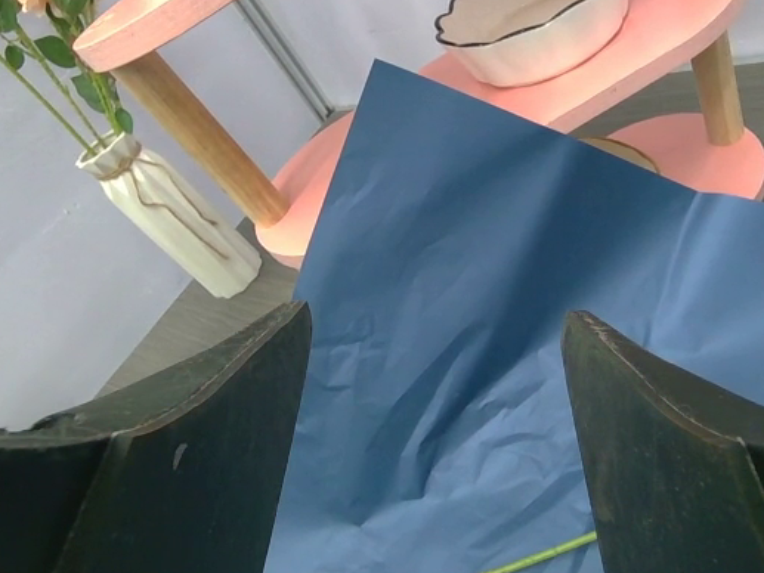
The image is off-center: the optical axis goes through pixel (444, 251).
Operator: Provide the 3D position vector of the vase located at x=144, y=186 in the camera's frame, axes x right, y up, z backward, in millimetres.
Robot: (-339, 74, -650)
